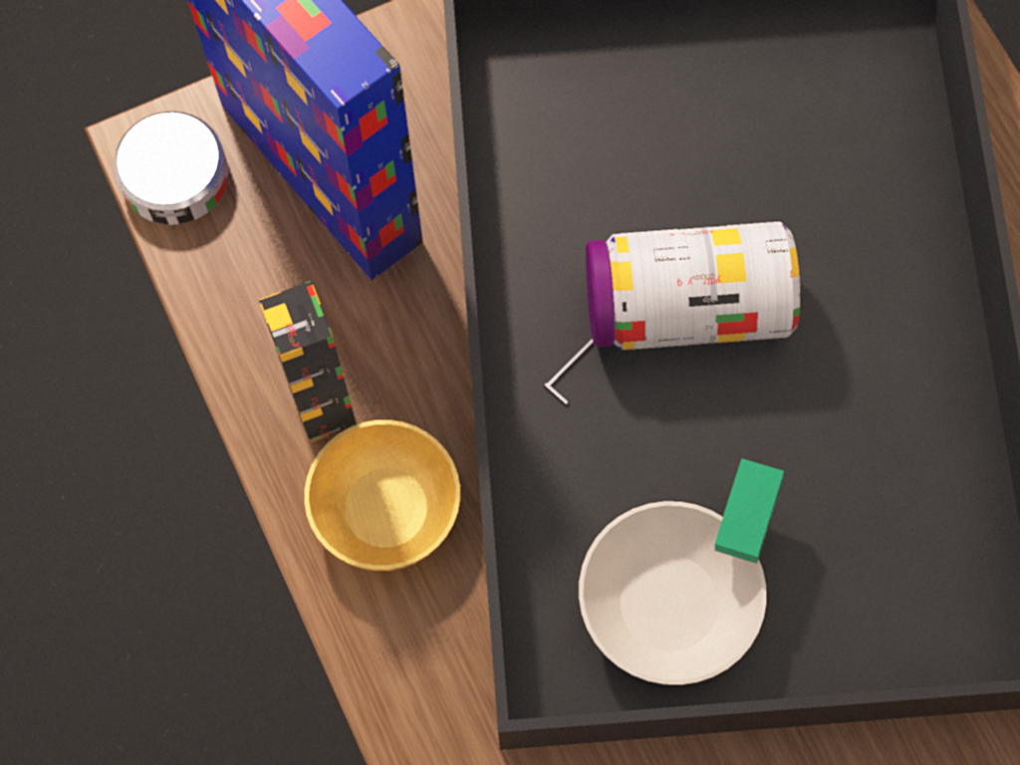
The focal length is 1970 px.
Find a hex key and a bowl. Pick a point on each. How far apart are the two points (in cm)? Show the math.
Hex key: at (564, 370), depth ≈ 148.7 cm
Bowl: at (669, 595), depth ≈ 142.7 cm
Difference across the image ≈ 18.0 cm
Depth difference = 148.7 - 142.7 = 6.0 cm
Total distance = √(difference across the image² + depth difference²) = √(18.0² + 6.0²) = 19.0 cm
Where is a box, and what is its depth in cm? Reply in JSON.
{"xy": [321, 115], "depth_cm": 130.0}
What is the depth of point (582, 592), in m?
1.392
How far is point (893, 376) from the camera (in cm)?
148.6
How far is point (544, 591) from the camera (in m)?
1.433
